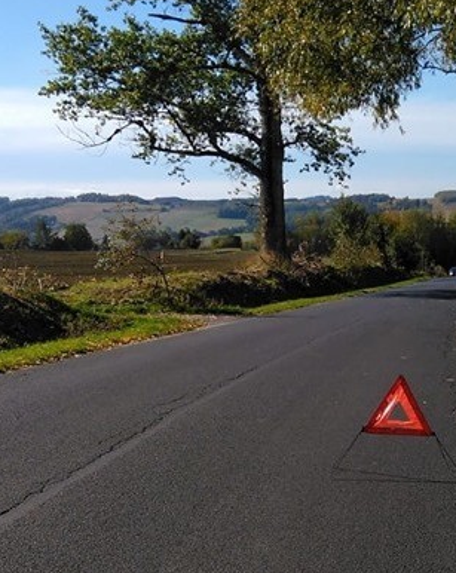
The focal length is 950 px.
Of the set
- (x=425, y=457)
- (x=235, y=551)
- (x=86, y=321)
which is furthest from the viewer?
(x=86, y=321)

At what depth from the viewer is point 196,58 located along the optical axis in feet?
111

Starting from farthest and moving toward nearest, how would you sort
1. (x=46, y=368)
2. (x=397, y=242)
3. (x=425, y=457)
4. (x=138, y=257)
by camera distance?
(x=397, y=242) > (x=138, y=257) > (x=46, y=368) > (x=425, y=457)

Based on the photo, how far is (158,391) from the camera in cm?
1125

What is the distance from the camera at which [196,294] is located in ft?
93.7

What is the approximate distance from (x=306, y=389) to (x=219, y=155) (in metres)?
25.4

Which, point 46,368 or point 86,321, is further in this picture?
point 86,321

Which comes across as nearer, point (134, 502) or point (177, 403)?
point (134, 502)

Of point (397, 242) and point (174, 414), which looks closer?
point (174, 414)

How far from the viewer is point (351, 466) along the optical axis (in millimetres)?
7495

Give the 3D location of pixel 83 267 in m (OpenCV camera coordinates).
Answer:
(-5.33, -0.70, 35.55)

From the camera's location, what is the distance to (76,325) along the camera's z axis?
1927 centimetres

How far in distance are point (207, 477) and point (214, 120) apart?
2877 cm

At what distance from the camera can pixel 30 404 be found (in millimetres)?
10305

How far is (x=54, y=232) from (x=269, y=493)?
47.2 metres

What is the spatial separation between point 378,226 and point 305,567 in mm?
61644

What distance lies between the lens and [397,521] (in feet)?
19.8

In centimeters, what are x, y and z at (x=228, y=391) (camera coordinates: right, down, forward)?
(0, 124, 1128)

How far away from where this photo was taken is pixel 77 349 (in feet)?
53.4

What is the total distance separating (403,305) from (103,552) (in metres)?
24.2

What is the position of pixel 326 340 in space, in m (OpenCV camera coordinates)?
(1.82, 1.01, 17.52)

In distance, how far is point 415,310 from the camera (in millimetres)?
26005

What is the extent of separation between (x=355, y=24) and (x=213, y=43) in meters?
22.0
